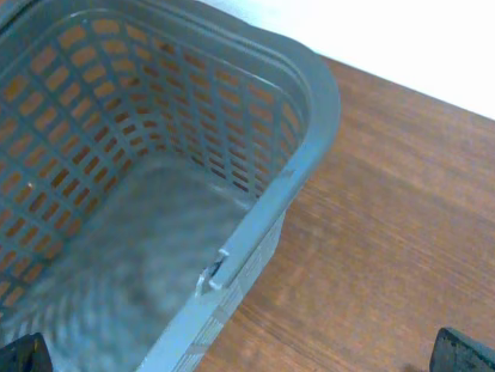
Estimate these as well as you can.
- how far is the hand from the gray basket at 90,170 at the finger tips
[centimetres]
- 44.4 cm
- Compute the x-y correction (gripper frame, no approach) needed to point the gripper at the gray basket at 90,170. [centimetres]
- left: 19.3 cm / down: 9.1 cm
